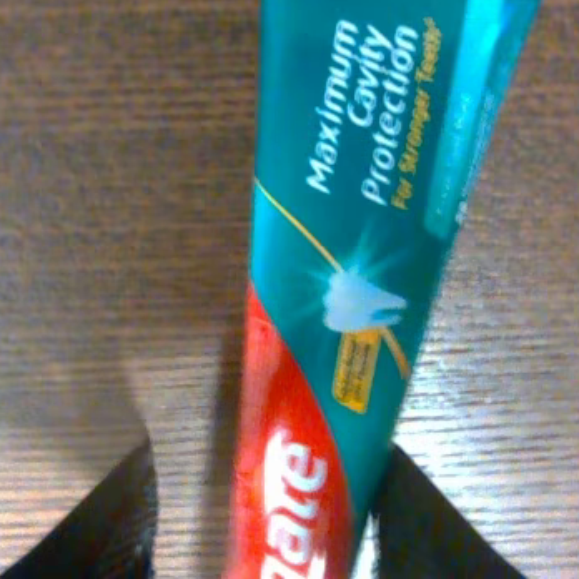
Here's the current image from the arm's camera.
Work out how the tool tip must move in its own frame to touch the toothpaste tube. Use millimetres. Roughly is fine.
16 mm right; 69 mm up; 6 mm back
